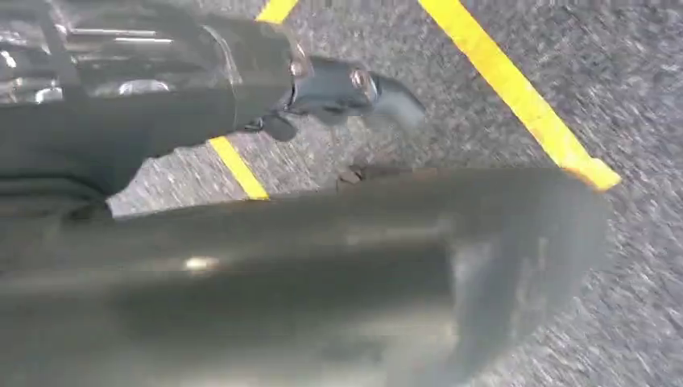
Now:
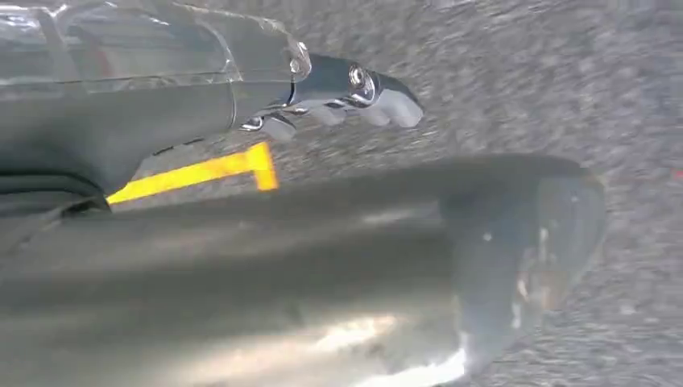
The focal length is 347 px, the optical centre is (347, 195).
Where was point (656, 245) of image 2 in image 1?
out of view
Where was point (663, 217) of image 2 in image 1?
out of view
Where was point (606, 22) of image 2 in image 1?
out of view
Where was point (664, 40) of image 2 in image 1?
out of view
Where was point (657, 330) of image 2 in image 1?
out of view
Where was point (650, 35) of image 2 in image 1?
out of view
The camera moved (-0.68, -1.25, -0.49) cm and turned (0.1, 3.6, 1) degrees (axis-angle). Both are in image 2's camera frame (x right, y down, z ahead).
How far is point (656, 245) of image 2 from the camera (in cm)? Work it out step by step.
Same point in image 1: out of view, so can't triangulate
Estimated depth ≈ 23.2 cm
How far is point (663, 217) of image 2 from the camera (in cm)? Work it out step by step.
Same point in image 1: out of view, so can't triangulate
Estimated depth ≈ 22.7 cm
